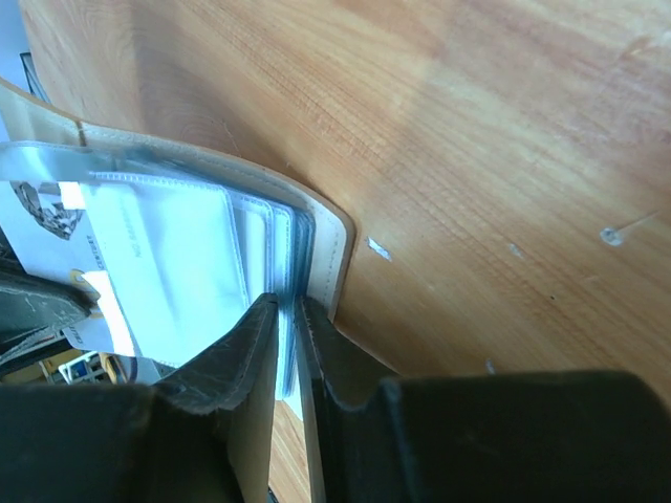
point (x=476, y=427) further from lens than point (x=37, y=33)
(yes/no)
No

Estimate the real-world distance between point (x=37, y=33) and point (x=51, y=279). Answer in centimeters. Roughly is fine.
About 37 cm

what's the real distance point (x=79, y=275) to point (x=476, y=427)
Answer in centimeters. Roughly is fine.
About 16 cm

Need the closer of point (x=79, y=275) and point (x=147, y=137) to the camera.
Point (x=147, y=137)

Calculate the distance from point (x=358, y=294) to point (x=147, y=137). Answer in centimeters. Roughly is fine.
About 8 cm

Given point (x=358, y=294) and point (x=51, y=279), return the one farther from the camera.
Point (x=51, y=279)

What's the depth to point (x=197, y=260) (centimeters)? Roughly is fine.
About 14 cm

